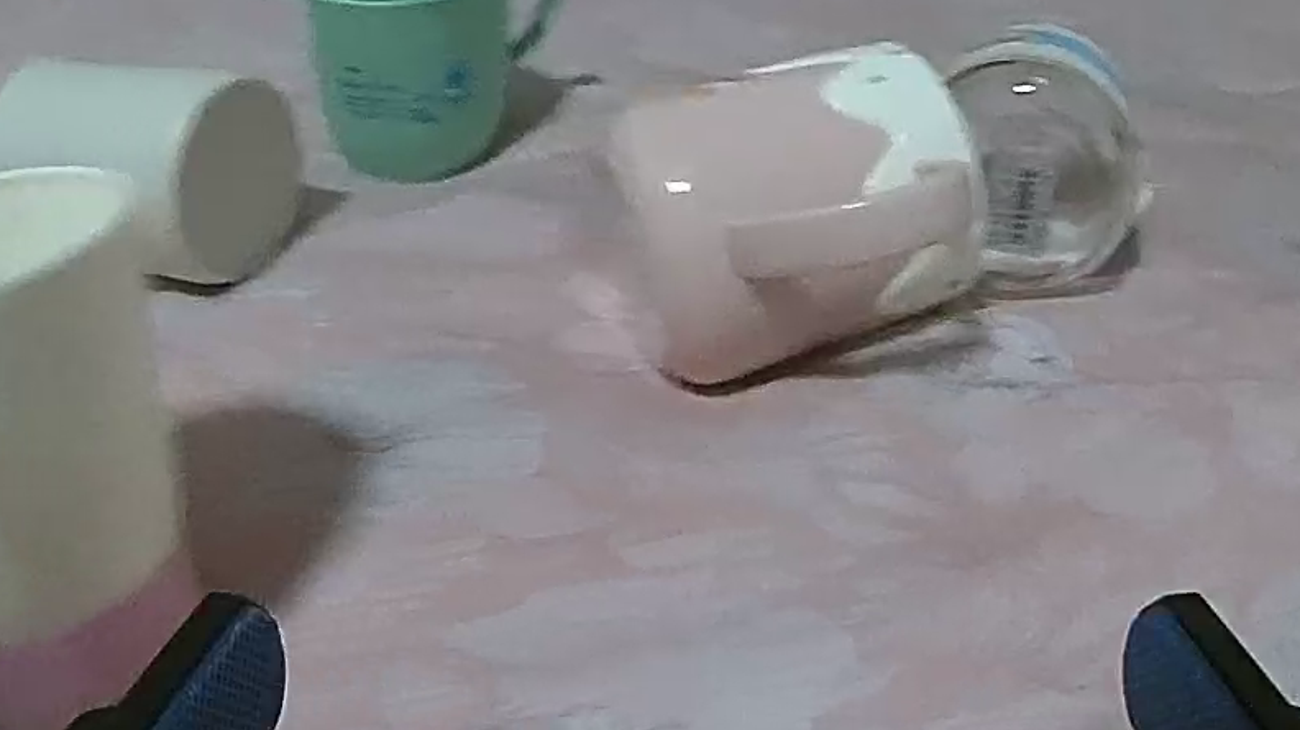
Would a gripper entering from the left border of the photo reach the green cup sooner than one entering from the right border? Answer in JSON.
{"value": "yes"}

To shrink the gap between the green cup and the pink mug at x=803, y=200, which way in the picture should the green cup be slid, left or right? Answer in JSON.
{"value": "right"}

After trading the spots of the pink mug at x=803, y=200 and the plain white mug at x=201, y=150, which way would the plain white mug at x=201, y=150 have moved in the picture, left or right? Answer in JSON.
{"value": "right"}

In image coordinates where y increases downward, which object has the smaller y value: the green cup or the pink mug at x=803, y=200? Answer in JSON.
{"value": "the green cup"}

